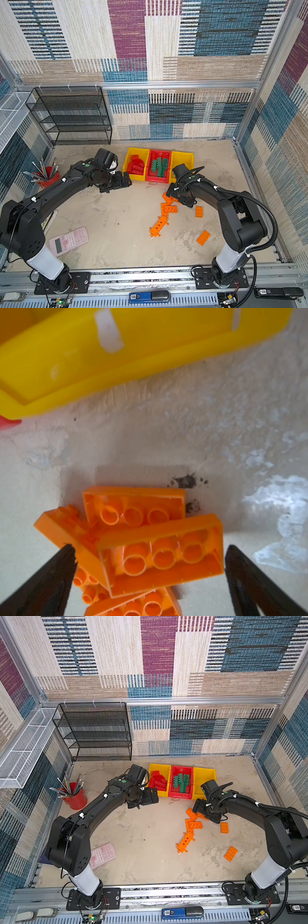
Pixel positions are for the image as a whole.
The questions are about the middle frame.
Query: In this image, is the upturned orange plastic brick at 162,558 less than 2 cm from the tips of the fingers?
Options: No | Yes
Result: Yes
